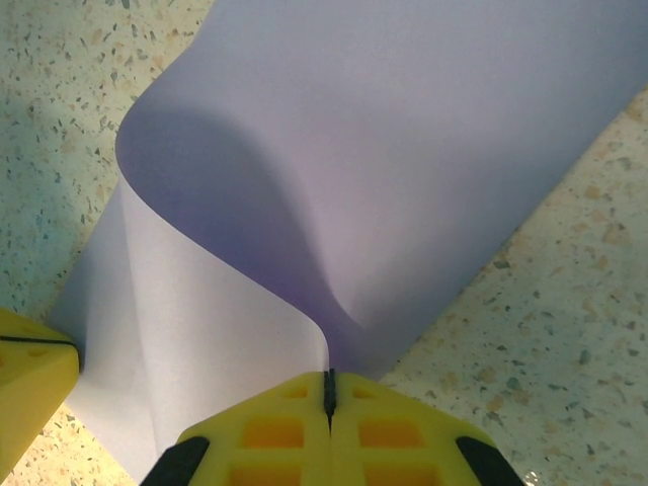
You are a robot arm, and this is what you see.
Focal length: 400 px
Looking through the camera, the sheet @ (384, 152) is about 0.10m away.
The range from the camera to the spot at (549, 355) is 0.09m.
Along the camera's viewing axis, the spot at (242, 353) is 0.11m out.
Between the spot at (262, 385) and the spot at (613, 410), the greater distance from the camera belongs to the spot at (262, 385).
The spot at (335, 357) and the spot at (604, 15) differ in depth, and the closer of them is the spot at (604, 15).
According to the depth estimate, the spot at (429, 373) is 0.10m from the camera.
